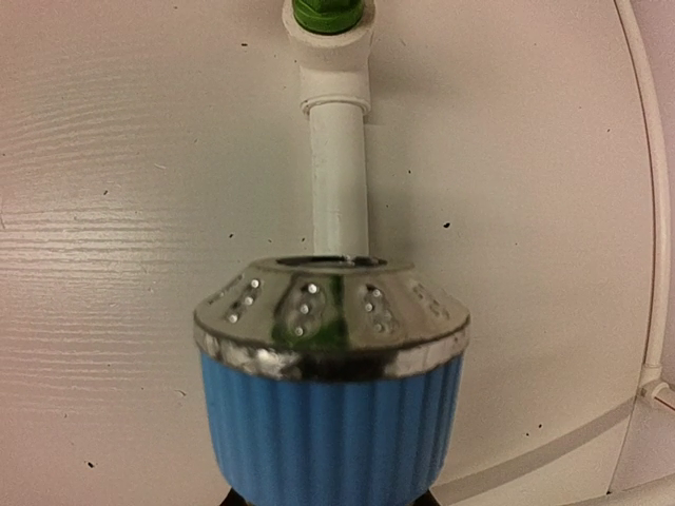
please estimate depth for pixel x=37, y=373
Depth: 140 mm.
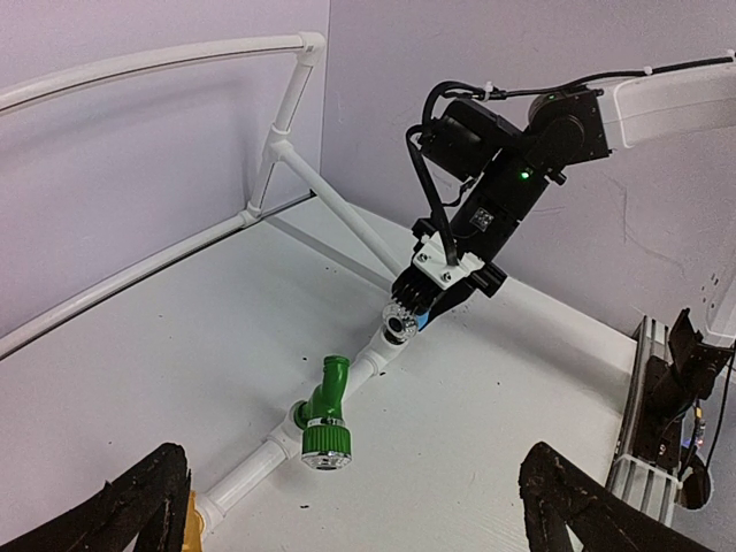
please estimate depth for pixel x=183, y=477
Depth: 90 mm.
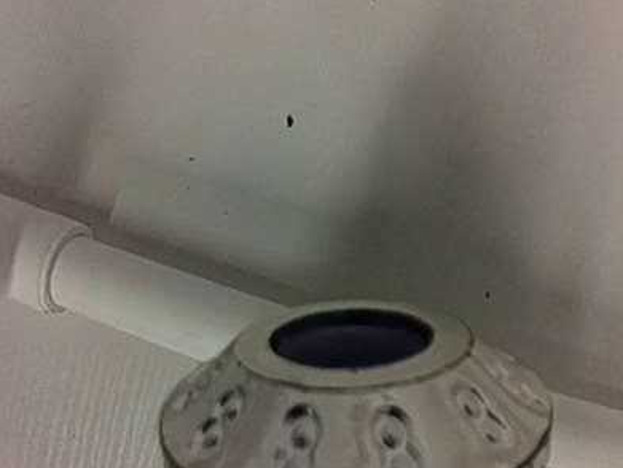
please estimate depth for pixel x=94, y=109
Depth: 205 mm.
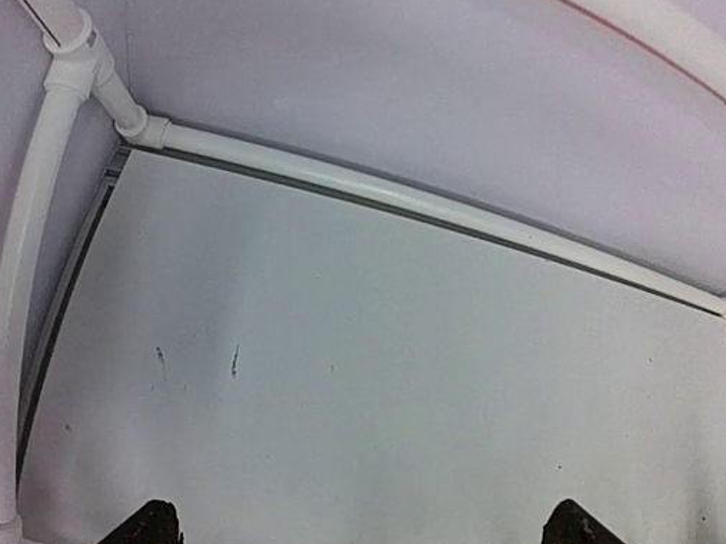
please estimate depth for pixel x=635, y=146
Depth: 434 mm.
